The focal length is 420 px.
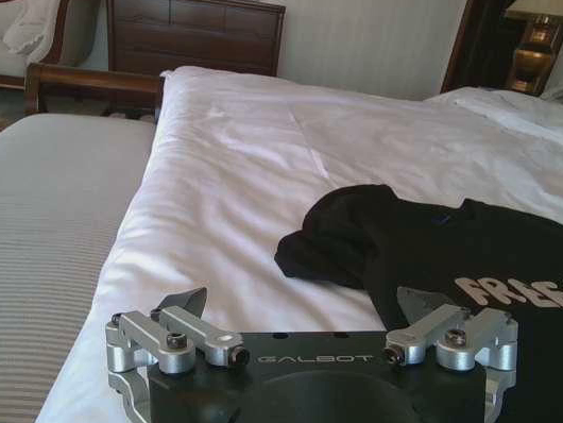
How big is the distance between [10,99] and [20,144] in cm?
221.9

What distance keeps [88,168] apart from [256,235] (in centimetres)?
69.2

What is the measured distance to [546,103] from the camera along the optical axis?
1.676m

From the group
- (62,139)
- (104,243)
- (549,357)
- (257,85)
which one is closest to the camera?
(549,357)

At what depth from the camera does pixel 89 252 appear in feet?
2.394

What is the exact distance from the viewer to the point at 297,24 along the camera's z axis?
3285 mm

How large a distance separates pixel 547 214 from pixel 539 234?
0.139m

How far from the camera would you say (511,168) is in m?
0.884

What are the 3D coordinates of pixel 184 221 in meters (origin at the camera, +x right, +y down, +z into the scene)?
(-0.122, 0.013, 0.527)

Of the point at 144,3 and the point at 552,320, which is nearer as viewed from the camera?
the point at 552,320

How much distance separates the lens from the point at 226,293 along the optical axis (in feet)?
1.343

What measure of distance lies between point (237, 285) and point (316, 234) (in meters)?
0.122

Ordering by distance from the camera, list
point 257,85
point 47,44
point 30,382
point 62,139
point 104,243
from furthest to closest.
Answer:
point 47,44
point 257,85
point 62,139
point 104,243
point 30,382

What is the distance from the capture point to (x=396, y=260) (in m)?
0.459

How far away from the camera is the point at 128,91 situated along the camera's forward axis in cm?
144.7

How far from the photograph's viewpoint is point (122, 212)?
86.8 centimetres

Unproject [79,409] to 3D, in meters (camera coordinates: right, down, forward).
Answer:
(-0.139, 0.137, 0.290)

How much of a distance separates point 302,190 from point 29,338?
1.398ft

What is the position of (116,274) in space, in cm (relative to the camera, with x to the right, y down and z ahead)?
(-17.5, 6.7, 44.3)

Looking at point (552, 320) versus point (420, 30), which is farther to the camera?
point (420, 30)

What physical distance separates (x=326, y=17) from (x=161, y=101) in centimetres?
233.6

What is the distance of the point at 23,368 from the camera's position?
1.657 feet

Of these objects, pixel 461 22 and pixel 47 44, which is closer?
pixel 47 44
